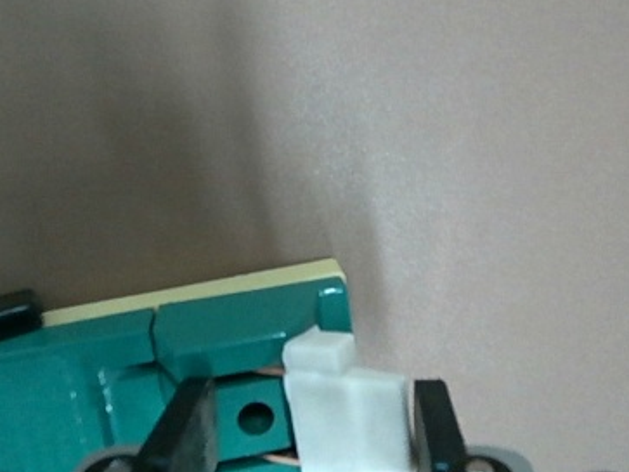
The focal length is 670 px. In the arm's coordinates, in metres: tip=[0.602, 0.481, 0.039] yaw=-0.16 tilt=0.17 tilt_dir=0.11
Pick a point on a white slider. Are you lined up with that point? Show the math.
White slider: at (347, 434)
Going straight down, the gripper lands at: (306, 427)
Offset right in the picture ~ 0.009 m
Offset up in the picture ~ 0.001 m
Picture right, in the arm's axes = (cos(yaw), sin(yaw)) = (cos(-0.16), sin(-0.16)) = (0.987, -0.159)
Picture up, in the arm's axes = (-sin(yaw), cos(yaw)) = (0.159, 0.987)
Move = offset right * picture right + offset up * picture up = 0.009 * (0.987, -0.159) + 0.001 * (0.159, 0.987) = (0.009, 0.000) m
Goal = tip + move = (0.602, 0.481) + (0.009, 0.000) = (0.611, 0.481) m
Length of the move = sqrt(0.009**2 + 0.000**2) = 0.009 m
Lined up (within 0.02 m)? 0.009 < 0.02, so yes
